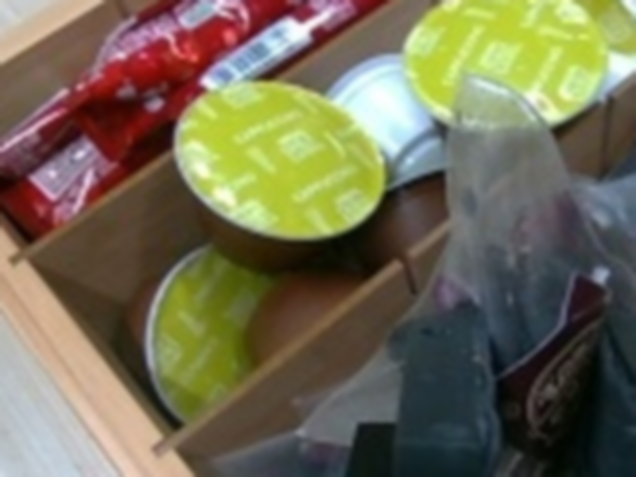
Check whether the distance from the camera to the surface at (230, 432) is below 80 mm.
No

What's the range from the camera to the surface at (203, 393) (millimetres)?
233 mm

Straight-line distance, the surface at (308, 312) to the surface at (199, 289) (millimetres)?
33 mm

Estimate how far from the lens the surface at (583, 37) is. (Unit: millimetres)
216 mm

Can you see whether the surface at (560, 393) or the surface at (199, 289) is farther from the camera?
The surface at (199, 289)

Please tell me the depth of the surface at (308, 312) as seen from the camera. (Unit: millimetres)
220 mm

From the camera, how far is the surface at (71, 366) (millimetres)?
204 mm

